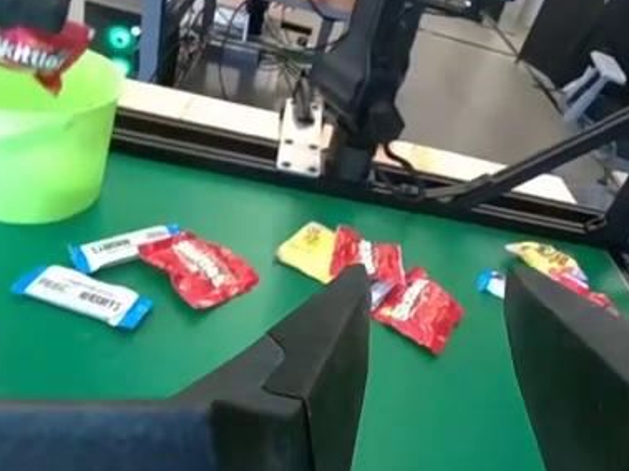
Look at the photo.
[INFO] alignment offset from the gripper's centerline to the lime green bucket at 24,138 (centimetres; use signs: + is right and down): (-29.1, +3.9)
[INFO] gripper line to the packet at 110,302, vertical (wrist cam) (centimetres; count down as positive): +15.7
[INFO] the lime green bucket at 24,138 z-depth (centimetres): 40.2
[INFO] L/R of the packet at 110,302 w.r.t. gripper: left
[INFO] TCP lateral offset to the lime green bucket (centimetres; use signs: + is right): -29.1
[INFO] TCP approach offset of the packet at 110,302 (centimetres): 25.7
